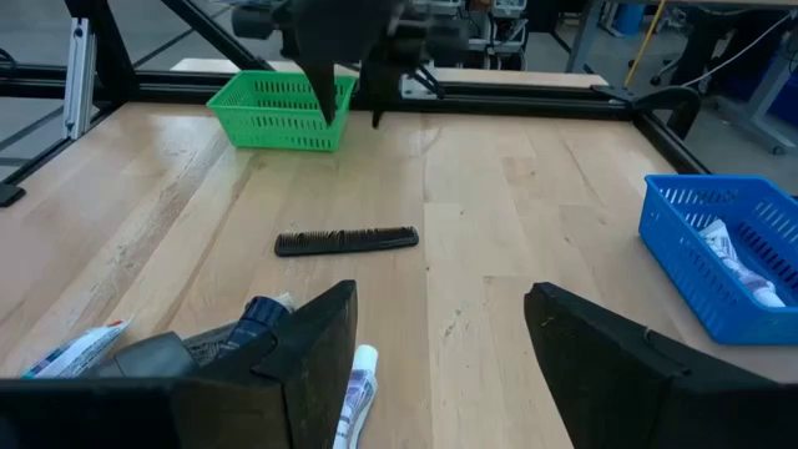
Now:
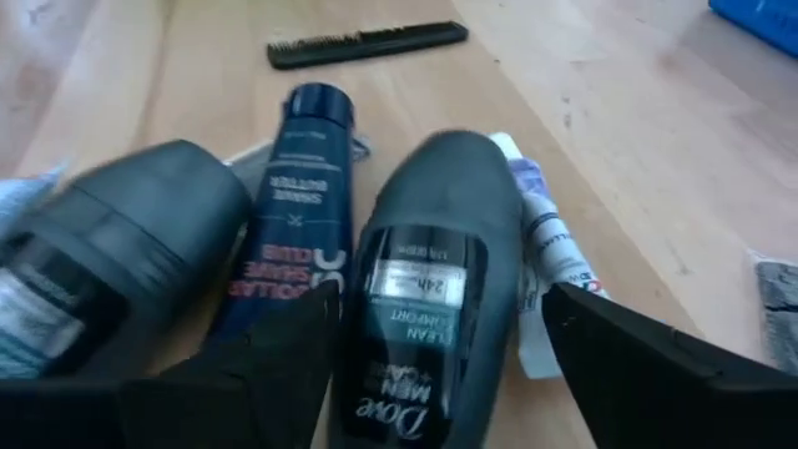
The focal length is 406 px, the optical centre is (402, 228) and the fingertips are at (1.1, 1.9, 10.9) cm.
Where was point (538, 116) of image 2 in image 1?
[427, 323]
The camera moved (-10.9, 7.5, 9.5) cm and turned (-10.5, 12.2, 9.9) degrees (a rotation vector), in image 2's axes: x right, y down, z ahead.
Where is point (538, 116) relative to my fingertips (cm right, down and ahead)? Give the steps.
Match in image 1: (427, 323)
Lens distortion: small
Without the rotation = (427, 323) rotated by (10.5, -12.2, -9.9) degrees = (350, 249)
Shift in x = 350 - 538 = -188 px
Pixels from centre = 350 - 402 = -52 px
Depth = (focal length · move right - pixels from centre · move ahead) / shift = (406 · (-10.9) - (-52) · 9.5) / (-188) = (-4425.4 - (-494)) / (-188) = -3931.4 / (-188) = 20.9 cm
Right of the camera = (x - centre x) · depth / focal length = (538 - 402) · 20.9 / 406 = 7.0 cm
Down from the camera = (y - centre y) · depth / focal length = (116 - 228) · 20.9 / 406 = -5.8 cm
Offset = (right, down, depth) - fingertips = (7.0, -5.8, 20.9) - (1.1, 1.9, 10.9) = (5.9, -7.7, 10.0) cm
Between the fingers? no
